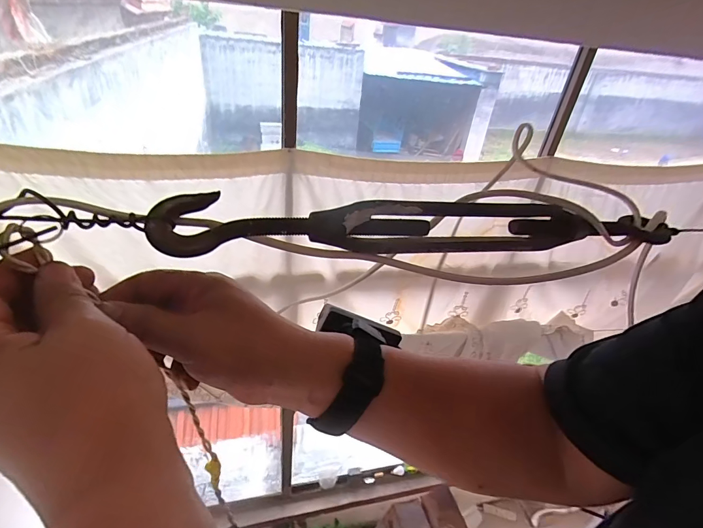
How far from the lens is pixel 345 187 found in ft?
3.61

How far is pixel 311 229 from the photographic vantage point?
0.740 ft

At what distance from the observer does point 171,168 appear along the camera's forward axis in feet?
3.14

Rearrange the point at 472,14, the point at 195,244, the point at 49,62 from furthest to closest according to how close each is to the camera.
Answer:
1. the point at 49,62
2. the point at 472,14
3. the point at 195,244

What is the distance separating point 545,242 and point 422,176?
2.907ft

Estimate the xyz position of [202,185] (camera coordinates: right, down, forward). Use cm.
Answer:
(-40.5, -21.3, 102.0)

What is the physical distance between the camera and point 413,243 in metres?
0.24

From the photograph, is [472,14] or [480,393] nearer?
[480,393]

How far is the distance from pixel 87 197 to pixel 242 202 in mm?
389

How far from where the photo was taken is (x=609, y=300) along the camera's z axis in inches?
63.36

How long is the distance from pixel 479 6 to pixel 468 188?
629mm

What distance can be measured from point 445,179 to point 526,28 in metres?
0.49

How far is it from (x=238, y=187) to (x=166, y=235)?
90.1 cm

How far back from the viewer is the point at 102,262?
40.19 inches

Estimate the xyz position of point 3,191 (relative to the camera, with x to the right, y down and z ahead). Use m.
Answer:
(-0.850, -0.176, 0.914)

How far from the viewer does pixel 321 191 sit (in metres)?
1.10

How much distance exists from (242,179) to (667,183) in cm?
139.7

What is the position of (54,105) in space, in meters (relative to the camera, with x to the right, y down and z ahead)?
(-1.331, -0.710, 1.676)

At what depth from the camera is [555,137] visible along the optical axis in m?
1.14

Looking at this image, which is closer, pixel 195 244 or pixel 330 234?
pixel 195 244

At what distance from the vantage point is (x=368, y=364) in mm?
256

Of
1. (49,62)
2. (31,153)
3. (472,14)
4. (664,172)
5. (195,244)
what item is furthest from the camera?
(49,62)

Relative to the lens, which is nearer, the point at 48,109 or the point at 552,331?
the point at 552,331
